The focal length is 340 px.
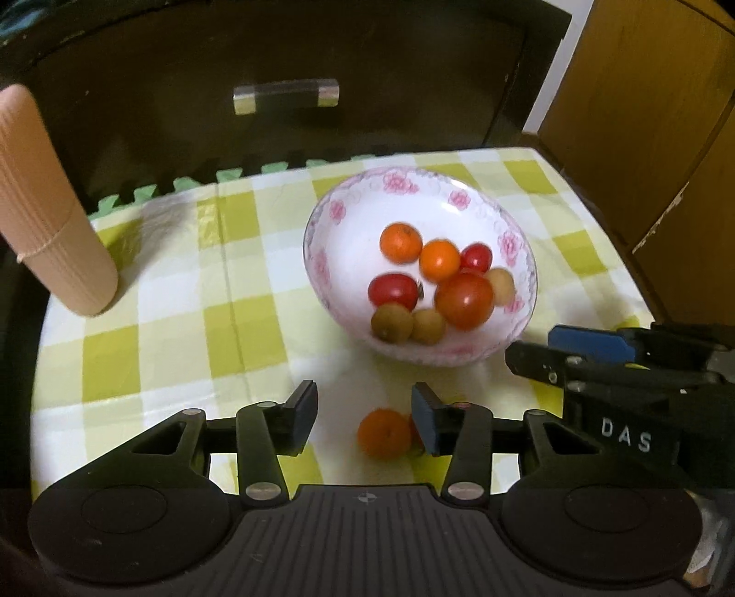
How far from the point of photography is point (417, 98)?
0.284 m

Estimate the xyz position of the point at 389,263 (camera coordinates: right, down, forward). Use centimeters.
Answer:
(1.8, -3.6, 26.5)

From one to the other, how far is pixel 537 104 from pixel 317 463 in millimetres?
969

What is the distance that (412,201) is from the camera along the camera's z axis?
291 millimetres

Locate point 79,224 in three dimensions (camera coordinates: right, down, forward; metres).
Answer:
(-0.187, -0.056, 0.160)

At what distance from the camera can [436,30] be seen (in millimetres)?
219

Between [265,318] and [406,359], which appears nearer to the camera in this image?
[406,359]

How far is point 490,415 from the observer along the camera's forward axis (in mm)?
94

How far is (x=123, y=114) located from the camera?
0.673ft

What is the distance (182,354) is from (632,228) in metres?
0.836

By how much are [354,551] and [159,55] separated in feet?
1.035

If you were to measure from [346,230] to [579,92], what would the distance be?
0.807 meters

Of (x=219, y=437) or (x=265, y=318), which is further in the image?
(x=265, y=318)

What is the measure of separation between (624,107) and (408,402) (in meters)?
0.799

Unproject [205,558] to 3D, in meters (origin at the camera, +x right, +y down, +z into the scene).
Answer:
(-0.026, 0.040, 0.040)

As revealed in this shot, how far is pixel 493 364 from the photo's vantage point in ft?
0.797

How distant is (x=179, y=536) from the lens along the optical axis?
43 mm

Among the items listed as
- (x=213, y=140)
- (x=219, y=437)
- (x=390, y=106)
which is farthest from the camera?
(x=390, y=106)

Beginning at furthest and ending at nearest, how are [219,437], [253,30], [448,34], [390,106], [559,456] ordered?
[390,106], [448,34], [253,30], [219,437], [559,456]

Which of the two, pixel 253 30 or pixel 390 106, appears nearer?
pixel 253 30

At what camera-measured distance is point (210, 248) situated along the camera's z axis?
0.845ft

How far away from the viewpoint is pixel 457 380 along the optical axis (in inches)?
9.24

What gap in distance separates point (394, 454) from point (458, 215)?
20.8 cm
